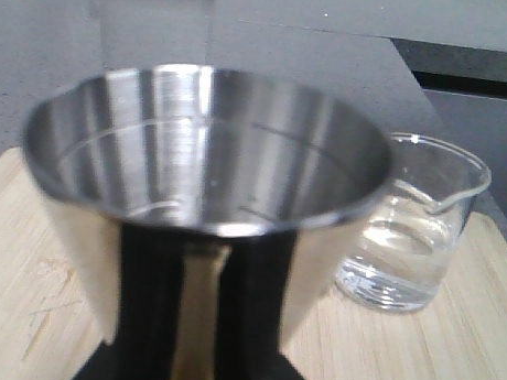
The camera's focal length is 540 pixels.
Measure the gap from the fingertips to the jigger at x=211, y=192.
0.043 m

